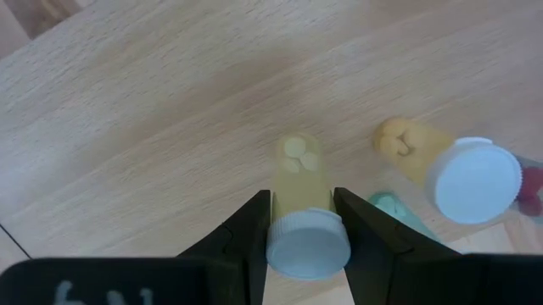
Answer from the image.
In the photo, is the pale yellow bottle at (303, 220) further right or further left than the orange-yellow bottle at (441, 165)?
=> left
For the pale yellow bottle at (303, 220) to reach the orange-yellow bottle at (441, 165), which vertical direction in the image does it need to move?
=> up
